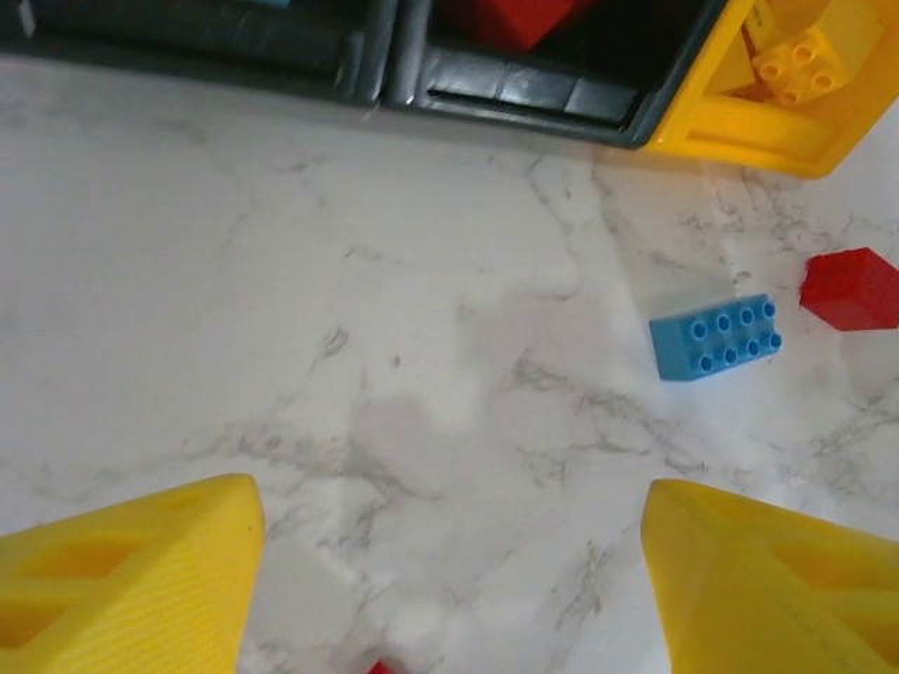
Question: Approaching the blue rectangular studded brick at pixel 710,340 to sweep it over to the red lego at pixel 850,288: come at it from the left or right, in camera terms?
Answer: left

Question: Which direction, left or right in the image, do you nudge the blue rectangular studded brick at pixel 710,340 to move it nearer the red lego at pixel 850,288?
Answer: right

